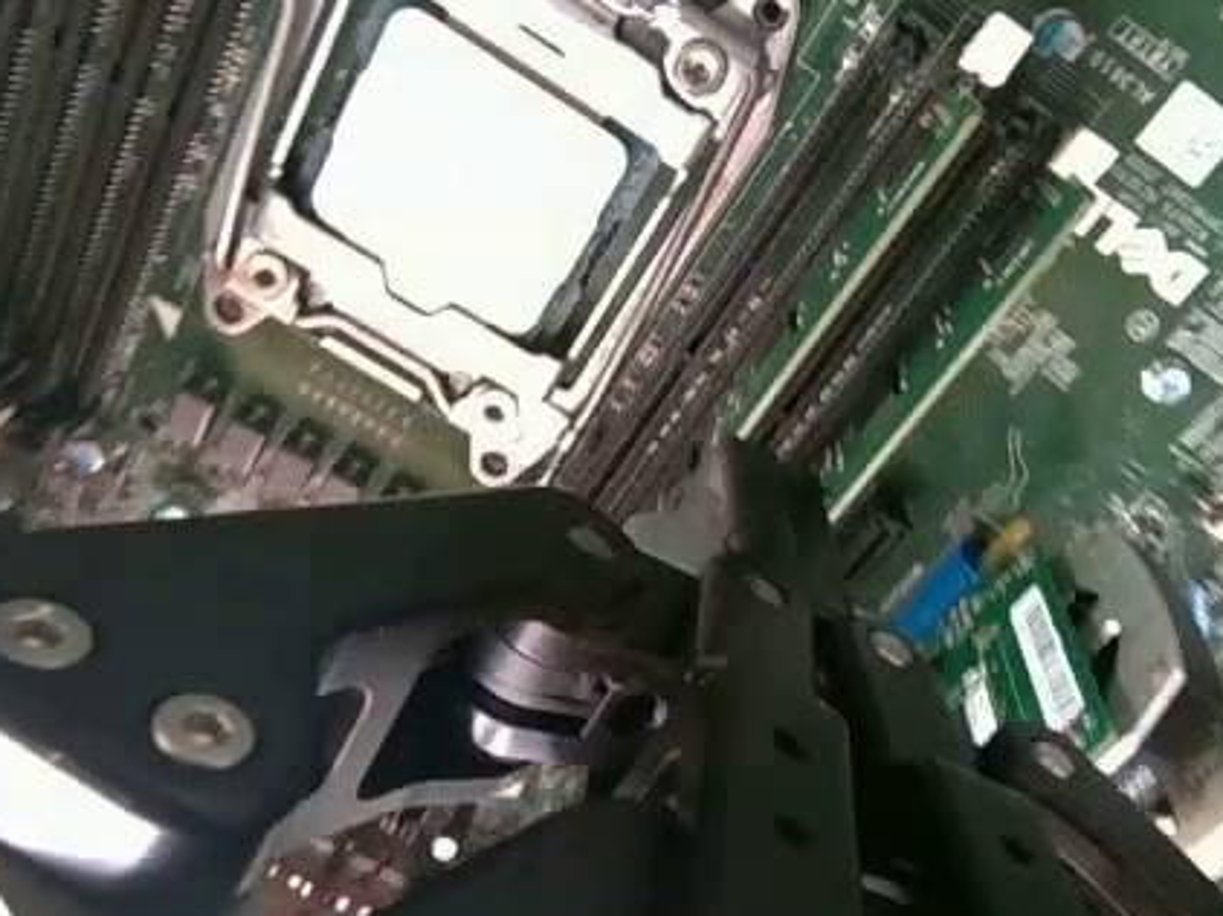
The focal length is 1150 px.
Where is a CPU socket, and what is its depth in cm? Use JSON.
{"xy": [497, 131], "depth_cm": 18.4}
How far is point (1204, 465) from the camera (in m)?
0.21
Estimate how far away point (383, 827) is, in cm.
26.6
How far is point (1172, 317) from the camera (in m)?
0.20
